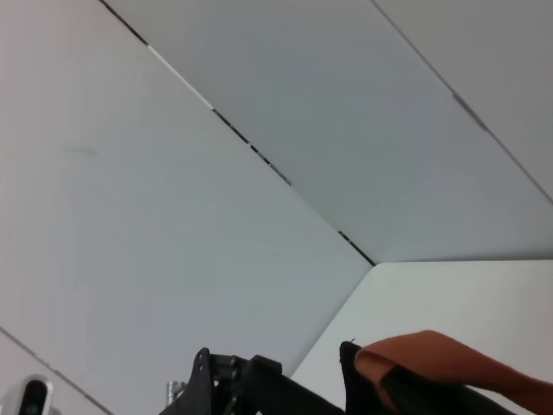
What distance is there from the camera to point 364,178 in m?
0.766

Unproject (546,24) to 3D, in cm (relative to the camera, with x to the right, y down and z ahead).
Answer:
(18.6, -12.6, 42.5)

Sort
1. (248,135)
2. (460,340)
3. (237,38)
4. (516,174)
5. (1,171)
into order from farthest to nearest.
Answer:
(248,135) → (1,171) → (237,38) → (460,340) → (516,174)

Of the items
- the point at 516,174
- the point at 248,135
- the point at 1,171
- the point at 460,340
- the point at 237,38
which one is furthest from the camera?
the point at 248,135

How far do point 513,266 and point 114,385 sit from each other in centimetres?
52.3

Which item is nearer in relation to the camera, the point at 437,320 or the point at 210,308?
the point at 437,320

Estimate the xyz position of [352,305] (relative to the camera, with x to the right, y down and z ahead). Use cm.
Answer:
(11.2, 14.5, 90.3)

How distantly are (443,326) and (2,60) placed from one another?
636 mm

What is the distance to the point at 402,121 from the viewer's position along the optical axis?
0.622 meters

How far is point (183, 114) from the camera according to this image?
88.2cm

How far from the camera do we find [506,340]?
1.922 ft

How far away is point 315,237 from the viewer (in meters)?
0.943

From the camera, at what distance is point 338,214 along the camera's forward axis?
900 mm

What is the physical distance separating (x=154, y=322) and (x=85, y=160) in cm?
23.6

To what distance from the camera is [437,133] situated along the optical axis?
0.600 m

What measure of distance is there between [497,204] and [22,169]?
57.7 cm

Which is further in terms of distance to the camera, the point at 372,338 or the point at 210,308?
the point at 210,308

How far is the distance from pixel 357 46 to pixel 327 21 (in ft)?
0.122

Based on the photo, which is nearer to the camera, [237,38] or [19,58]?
[237,38]

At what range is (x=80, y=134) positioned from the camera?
0.828 m

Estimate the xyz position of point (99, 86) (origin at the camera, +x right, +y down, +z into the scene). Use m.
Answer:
(-0.239, -0.164, 0.843)

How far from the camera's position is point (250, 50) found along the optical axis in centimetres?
71.4

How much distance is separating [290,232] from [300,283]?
78 millimetres
